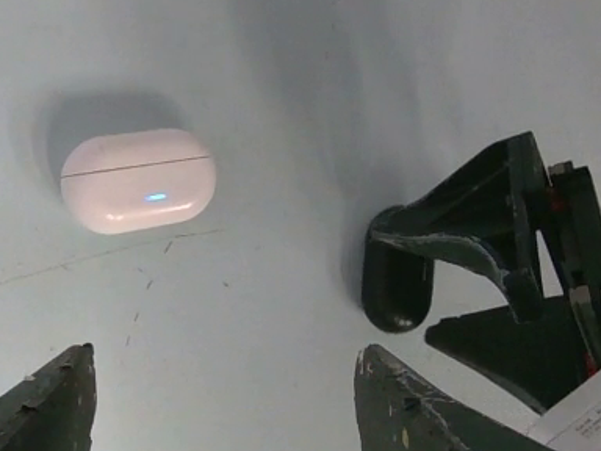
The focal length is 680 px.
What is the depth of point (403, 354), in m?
0.381
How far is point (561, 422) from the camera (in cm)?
20.9
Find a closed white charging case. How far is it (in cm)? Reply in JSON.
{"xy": [136, 180], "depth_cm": 27.2}
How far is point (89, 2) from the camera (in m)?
0.283
